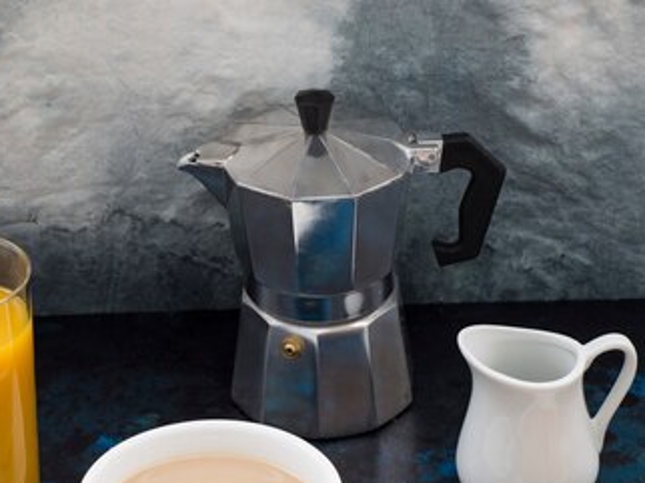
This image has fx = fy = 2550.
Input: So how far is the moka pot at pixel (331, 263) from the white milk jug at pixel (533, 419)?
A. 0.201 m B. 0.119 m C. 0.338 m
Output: B. 0.119 m
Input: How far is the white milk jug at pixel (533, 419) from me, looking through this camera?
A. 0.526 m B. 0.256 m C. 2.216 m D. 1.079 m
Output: D. 1.079 m
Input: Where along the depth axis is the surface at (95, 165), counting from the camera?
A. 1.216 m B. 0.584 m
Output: A. 1.216 m
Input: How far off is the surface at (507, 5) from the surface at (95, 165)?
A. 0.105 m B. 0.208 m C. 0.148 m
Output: B. 0.208 m
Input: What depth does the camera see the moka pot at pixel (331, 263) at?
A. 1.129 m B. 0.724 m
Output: A. 1.129 m
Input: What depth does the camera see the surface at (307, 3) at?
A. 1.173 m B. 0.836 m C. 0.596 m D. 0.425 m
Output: A. 1.173 m
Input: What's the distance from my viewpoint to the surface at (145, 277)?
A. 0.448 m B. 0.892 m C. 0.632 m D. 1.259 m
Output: D. 1.259 m
